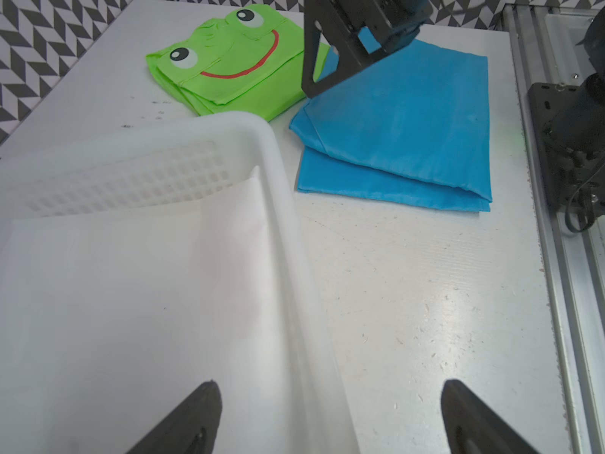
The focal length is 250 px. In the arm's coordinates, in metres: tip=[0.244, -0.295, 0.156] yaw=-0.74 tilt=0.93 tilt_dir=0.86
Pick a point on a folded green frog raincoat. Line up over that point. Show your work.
Folded green frog raincoat: pixel (232, 79)
Spot straight below the gripper: (313, 372)
Error right in the picture ≈ -0.110 m
Error up in the picture ≈ 0.345 m
Picture right, in the arm's axes = (cos(yaw), sin(yaw)) = (cos(-0.74), sin(-0.74)) = (0.738, -0.674)
Picture up, in the arm's axes = (-sin(yaw), cos(yaw)) = (0.674, 0.738)
Move = error right * picture right + error up * picture up = -0.110 * (0.738, -0.674) + 0.345 * (0.674, 0.738) = (0.151, 0.329) m
Goal = tip + move = (0.244, -0.295) + (0.151, 0.329) = (0.395, 0.034) m
Distance to move = sqrt(0.151^2 + 0.329^2) = 0.362 m
Lined up before moving (within 0.02 m)? 0.362 >= 0.02, so no
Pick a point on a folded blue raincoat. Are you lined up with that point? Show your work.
Folded blue raincoat: pixel (405, 129)
Spot straight below the gripper: (313, 372)
Error right in the picture ≈ 0.117 m
Error up in the picture ≈ 0.252 m
Picture right, in the arm's axes = (cos(yaw), sin(yaw)) = (cos(-0.74), sin(-0.74)) = (0.738, -0.674)
Picture up, in the arm's axes = (-sin(yaw), cos(yaw)) = (0.674, 0.738)
Move = error right * picture right + error up * picture up = 0.117 * (0.738, -0.674) + 0.252 * (0.674, 0.738) = (0.256, 0.107) m
Goal = tip + move = (0.244, -0.295) + (0.256, 0.107) = (0.500, -0.188) m
Distance to move = sqrt(0.256^2 + 0.107^2) = 0.277 m
Lined up (within 0.02 m)? 0.277 >= 0.02, so no
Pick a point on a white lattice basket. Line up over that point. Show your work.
White lattice basket: pixel (232, 122)
Spot straight below the gripper: (313, 372)
Error right in the picture ≈ -0.069 m
Error up in the picture ≈ 0.186 m
Picture right, in the arm's axes = (cos(yaw), sin(yaw)) = (cos(-0.74), sin(-0.74)) = (0.738, -0.674)
Picture up, in the arm's axes = (-sin(yaw), cos(yaw)) = (0.674, 0.738)
Move = error right * picture right + error up * picture up = -0.069 * (0.738, -0.674) + 0.186 * (0.674, 0.738) = (0.074, 0.184) m
Goal = tip + move = (0.244, -0.295) + (0.074, 0.184) = (0.318, -0.111) m
Distance to move = sqrt(0.074^2 + 0.184^2) = 0.198 m
Lined up before moving (within 0.02 m)? 0.198 >= 0.02, so no
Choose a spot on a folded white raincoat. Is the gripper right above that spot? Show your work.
Folded white raincoat: pixel (110, 295)
Spot straight below the gripper: (313, 372)
Error right in the picture ≈ -0.200 m
Error up in the picture ≈ 0.062 m
Picture right, in the arm's axes = (cos(yaw), sin(yaw)) = (cos(-0.74), sin(-0.74)) = (0.738, -0.674)
Picture up, in the arm's axes = (-sin(yaw), cos(yaw)) = (0.674, 0.738)
Move = error right * picture right + error up * picture up = -0.200 * (0.738, -0.674) + 0.062 * (0.674, 0.738) = (-0.106, 0.181) m
Goal = tip + move = (0.244, -0.295) + (-0.106, 0.181) = (0.138, -0.114) m
Distance to move = sqrt((-0.106)^2 + 0.181^2) = 0.210 m
Lined up (within 0.02 m)? 0.210 >= 0.02, so no
